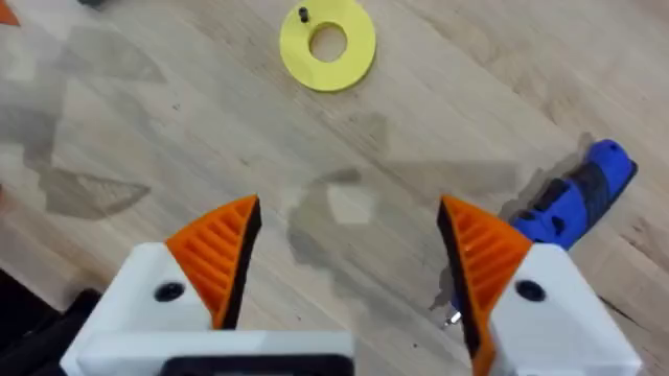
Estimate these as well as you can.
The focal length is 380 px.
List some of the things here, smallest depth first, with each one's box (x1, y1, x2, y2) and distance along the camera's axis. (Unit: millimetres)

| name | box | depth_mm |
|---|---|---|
| small black screw | [155, 282, 185, 303] | 118 |
| blue electric screwdriver | [444, 140, 638, 326] | 335 |
| yellow ring | [280, 0, 376, 91] | 352 |

